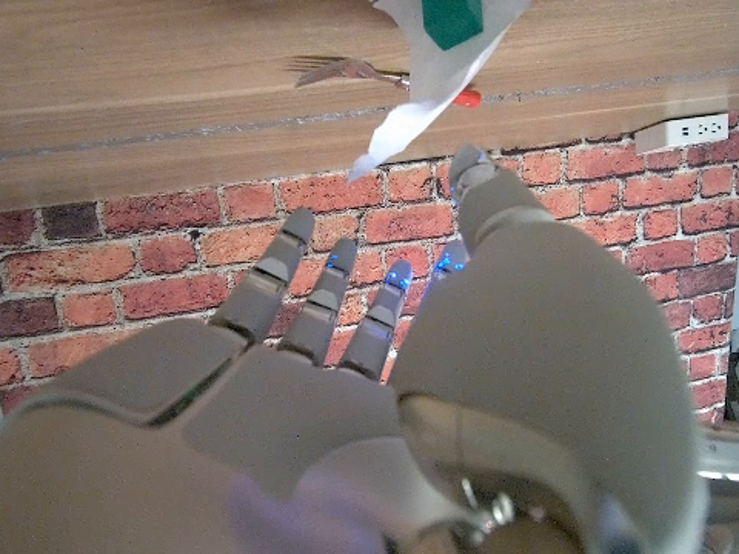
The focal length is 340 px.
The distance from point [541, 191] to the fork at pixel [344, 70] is 21.9 inches.
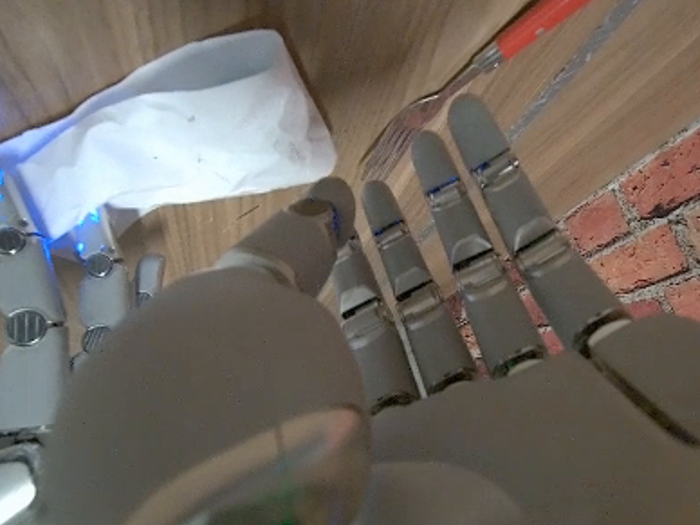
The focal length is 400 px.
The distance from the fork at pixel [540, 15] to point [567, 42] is 2.0 inches.
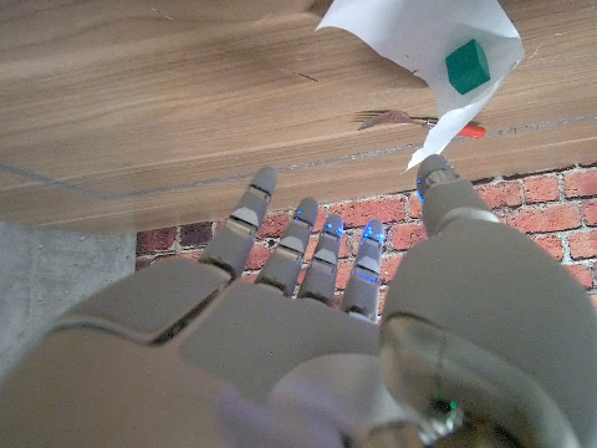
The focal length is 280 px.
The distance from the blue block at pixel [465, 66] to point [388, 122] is 4.5 inches.
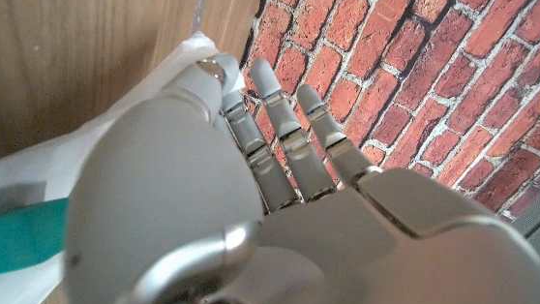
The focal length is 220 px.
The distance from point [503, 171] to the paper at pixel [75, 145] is 32.4 inches.
